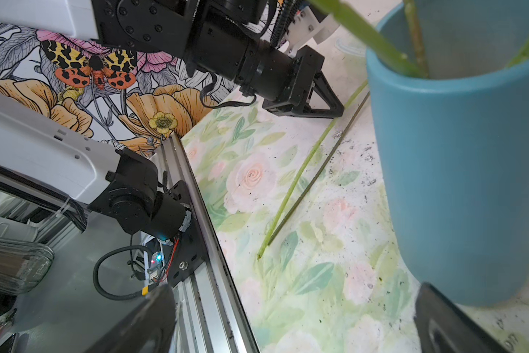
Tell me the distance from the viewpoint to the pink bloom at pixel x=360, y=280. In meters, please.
The camera is 0.257 m from the pink bloom at pixel x=360, y=280.
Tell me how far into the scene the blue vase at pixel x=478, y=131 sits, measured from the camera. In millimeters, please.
It's 78 mm away.
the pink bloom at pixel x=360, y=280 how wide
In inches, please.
I'd say 1.2 in.
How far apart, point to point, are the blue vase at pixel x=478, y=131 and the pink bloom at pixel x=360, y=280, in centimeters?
They're about 22.0 cm apart.
